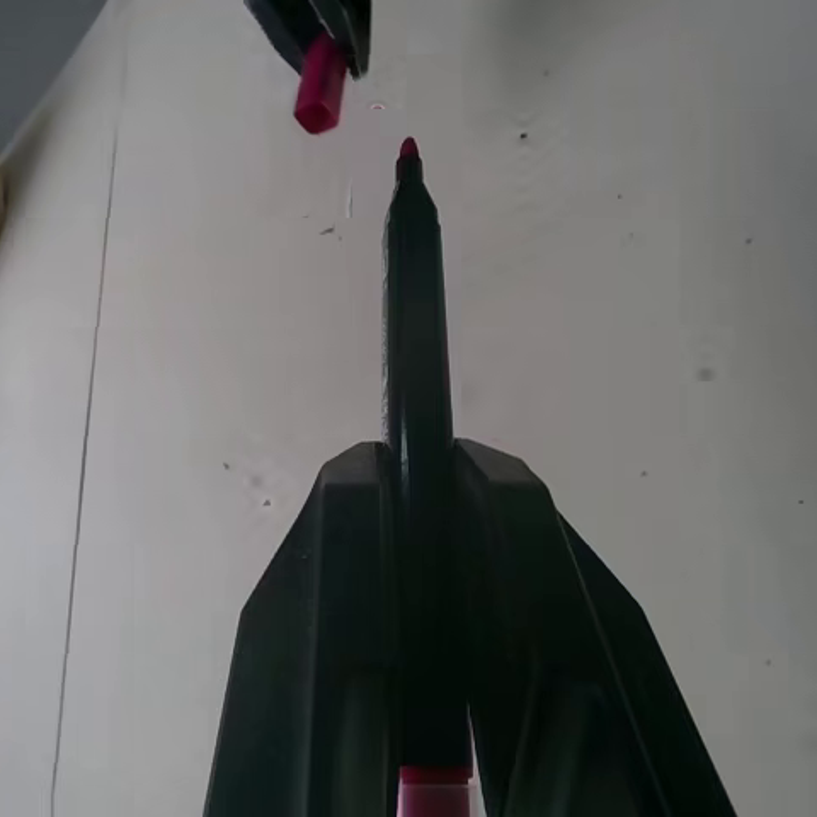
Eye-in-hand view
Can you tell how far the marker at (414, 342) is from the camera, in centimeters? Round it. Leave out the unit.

10

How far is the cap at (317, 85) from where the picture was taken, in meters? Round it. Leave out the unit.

0.18

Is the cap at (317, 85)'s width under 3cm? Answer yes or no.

Yes.

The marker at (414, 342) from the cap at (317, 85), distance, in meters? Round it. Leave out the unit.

0.11

